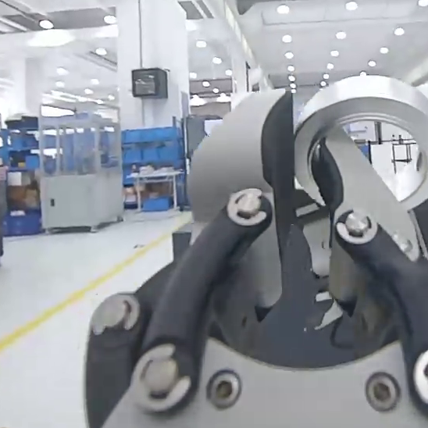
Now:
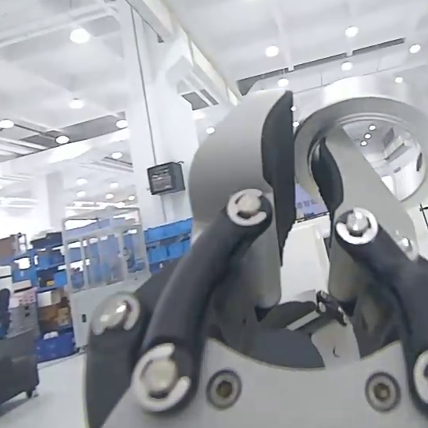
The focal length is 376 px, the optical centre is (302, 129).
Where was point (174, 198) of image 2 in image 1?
[155, 105]
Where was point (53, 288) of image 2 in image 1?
[24, 170]
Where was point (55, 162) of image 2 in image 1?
[37, 47]
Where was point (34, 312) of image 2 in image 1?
[3, 190]
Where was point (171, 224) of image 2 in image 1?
[149, 129]
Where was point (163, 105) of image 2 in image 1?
[157, 8]
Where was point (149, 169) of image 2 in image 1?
[134, 72]
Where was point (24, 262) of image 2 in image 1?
out of view
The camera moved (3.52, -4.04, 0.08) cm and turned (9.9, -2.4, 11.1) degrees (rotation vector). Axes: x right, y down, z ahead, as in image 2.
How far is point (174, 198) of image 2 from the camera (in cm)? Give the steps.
Match in image 1: (155, 105)
Lens distortion: small
With the camera's turn undone = (155, 105) rotated by (-9.9, 2.4, -11.1) degrees = (176, 197)
Disparity in x = 176 - 174 = 2 px, too small to triangulate
Estimated depth ≈ 708.2 cm
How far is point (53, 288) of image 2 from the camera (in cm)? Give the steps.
Match in image 1: (24, 170)
Lens distortion: too large to triangulate
Estimated depth ≈ 593.6 cm
